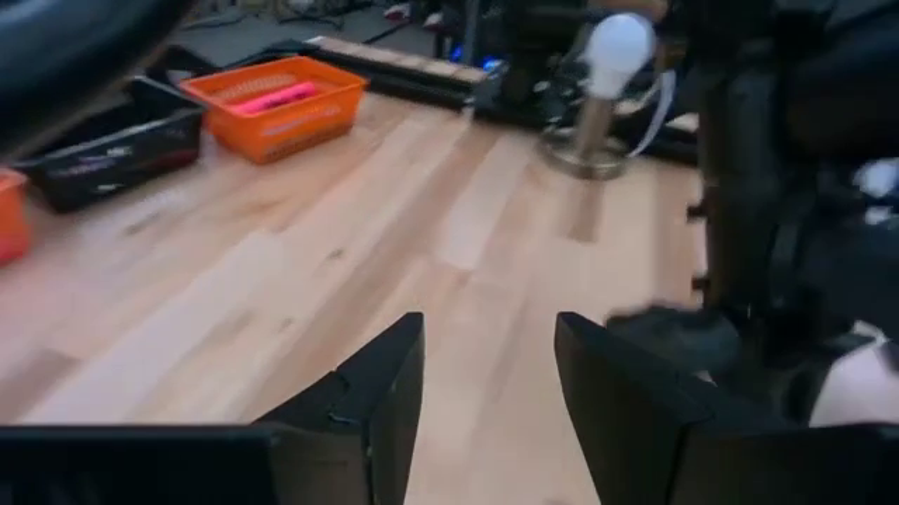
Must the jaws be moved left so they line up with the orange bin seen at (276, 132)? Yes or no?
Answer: yes
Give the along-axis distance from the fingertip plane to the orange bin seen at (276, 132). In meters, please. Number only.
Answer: 0.350
